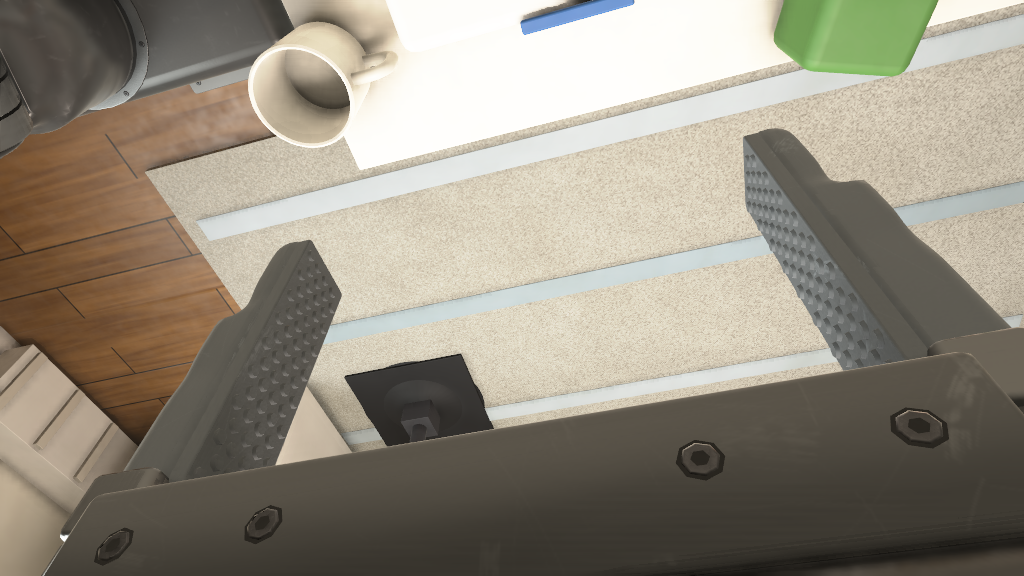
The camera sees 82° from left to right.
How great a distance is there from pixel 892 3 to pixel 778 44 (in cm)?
9.7

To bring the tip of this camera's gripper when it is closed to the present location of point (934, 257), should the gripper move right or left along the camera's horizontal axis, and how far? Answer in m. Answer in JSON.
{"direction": "right", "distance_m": 0.062}

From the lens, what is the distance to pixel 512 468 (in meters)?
0.07

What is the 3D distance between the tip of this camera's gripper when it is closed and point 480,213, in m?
1.49

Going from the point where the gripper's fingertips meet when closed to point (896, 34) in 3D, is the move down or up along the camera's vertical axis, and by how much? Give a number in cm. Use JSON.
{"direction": "up", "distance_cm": 18.5}

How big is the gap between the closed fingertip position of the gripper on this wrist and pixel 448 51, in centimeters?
46.8

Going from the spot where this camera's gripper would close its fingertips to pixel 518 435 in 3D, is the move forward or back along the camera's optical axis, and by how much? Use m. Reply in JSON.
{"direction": "back", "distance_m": 0.084}

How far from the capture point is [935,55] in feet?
4.47

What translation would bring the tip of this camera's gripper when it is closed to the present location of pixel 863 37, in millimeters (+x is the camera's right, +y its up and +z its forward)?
(278, 183, 317)

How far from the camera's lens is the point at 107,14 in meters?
0.56

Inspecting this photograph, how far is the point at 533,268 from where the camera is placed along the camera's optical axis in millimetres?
1745

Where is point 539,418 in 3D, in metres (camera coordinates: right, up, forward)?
(0.100, -0.475, 2.150)

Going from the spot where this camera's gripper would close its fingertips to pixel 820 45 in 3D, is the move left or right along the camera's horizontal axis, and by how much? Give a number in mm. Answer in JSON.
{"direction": "right", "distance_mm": 246}

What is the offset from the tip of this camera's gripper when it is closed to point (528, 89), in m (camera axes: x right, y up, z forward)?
(0.014, 0.181, 0.435)

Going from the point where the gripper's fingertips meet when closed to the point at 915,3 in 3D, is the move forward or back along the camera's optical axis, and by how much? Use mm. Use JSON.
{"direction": "forward", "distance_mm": 302}

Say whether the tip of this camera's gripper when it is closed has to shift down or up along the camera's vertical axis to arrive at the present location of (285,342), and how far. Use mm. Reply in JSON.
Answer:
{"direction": "down", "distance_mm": 30}

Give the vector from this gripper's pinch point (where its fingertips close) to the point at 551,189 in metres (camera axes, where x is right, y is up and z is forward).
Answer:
(0.103, 0.248, 1.433)

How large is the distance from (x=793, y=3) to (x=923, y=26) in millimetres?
101

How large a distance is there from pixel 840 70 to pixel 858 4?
0.168ft

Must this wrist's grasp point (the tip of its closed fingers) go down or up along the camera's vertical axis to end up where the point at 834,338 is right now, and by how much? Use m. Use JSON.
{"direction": "down", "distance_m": 0.026}
